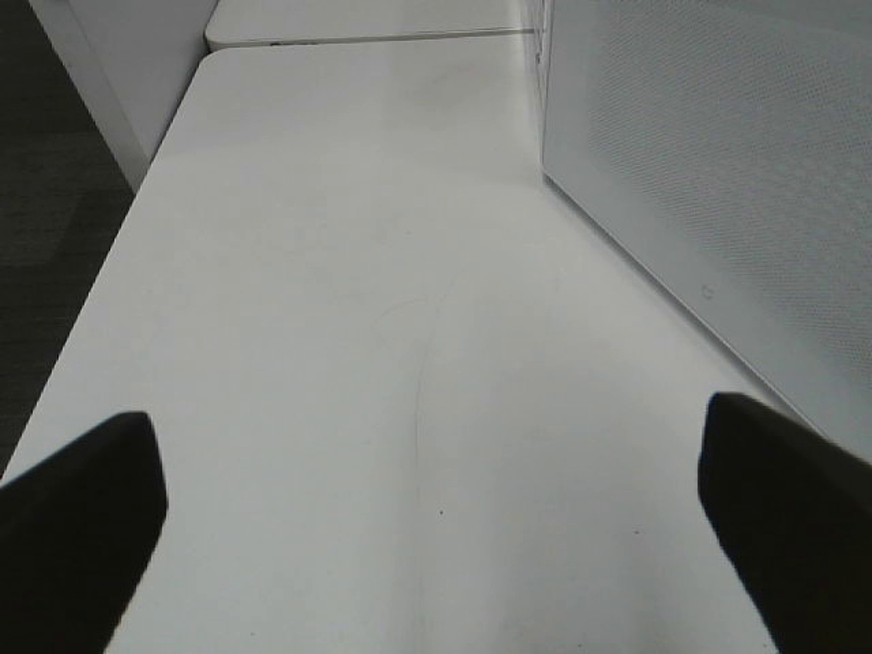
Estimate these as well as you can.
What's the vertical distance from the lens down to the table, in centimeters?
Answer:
Approximately 36.3 centimeters.
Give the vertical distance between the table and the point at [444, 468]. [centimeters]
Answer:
Approximately 0.0 centimeters.
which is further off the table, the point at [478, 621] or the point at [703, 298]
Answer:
The point at [703, 298].
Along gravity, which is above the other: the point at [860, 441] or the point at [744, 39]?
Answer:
The point at [744, 39].
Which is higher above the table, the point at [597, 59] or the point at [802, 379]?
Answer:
The point at [597, 59].
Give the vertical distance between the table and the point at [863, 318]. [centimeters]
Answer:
Approximately 9.6 centimeters.
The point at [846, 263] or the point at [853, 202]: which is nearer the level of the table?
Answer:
The point at [846, 263].
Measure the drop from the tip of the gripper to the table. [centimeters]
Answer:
Approximately 25.1 centimeters.
